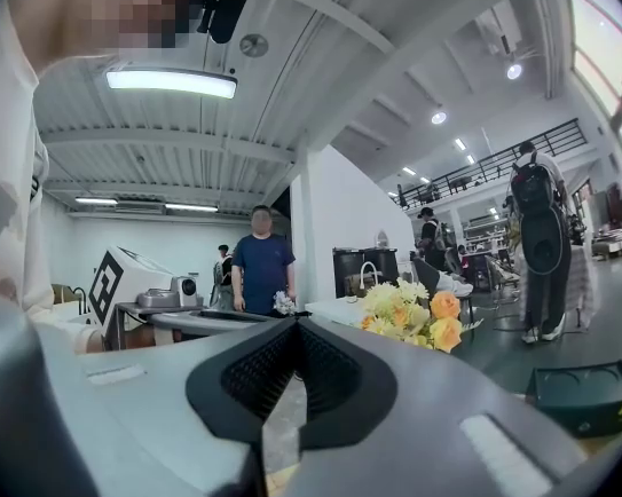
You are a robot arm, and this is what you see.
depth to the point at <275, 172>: 3.04 m
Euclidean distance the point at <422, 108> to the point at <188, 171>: 7.42 m
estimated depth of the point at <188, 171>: 2.55 m
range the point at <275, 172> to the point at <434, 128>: 6.32 m
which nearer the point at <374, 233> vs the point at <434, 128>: The point at <374, 233>
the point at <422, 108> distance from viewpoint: 4.42 m
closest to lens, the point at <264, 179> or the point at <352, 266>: The point at <352, 266>
